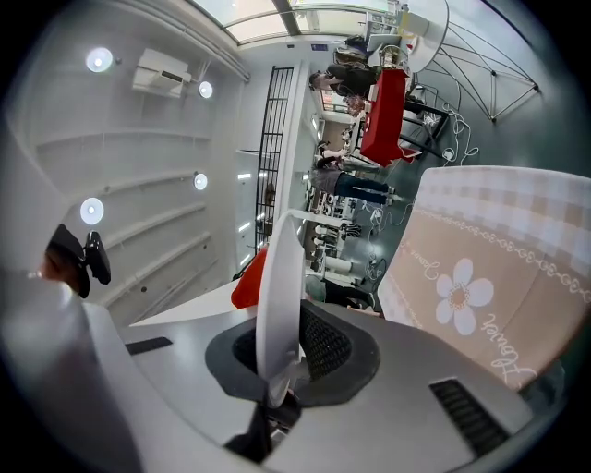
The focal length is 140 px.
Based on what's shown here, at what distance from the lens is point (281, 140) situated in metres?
4.01

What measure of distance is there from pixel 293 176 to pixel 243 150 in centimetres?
231.2

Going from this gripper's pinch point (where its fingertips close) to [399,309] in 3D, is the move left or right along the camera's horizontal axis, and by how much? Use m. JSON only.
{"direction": "right", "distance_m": 0.386}

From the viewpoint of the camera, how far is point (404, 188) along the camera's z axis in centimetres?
154.0

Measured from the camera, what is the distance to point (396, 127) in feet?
2.63

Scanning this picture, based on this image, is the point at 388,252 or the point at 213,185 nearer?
the point at 388,252

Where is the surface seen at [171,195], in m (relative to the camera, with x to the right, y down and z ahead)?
(-4.437, -1.318, 3.894)

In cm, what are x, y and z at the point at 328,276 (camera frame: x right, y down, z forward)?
(62.3, 87.8, 269.5)

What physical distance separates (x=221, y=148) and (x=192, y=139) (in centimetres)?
113.1

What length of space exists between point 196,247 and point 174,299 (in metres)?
2.54

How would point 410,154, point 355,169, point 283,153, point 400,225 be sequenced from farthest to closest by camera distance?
point 283,153
point 355,169
point 400,225
point 410,154

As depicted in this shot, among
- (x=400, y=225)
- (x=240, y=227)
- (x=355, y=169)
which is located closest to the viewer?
(x=400, y=225)

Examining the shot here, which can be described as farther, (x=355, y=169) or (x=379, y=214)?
(x=355, y=169)

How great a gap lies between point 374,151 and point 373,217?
64.59 inches

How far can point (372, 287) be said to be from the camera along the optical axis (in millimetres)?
1866

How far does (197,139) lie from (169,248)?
4.17 m

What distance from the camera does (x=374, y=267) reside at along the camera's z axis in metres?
1.99

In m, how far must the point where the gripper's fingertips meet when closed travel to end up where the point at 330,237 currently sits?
8.46

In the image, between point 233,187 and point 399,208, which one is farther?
point 233,187

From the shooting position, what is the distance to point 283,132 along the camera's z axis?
3.75 metres

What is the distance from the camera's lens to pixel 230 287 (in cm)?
269.0

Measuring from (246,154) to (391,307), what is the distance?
7.35 m

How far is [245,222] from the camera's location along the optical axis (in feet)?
24.80

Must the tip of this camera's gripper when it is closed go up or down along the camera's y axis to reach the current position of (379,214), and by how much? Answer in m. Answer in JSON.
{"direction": "up", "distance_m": 0.372}

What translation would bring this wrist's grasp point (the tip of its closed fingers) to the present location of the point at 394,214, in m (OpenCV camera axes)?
(1.376, -0.304, 1.625)

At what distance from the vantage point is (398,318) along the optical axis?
0.40 metres

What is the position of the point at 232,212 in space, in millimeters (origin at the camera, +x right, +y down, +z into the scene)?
(-2816, -861, 5754)
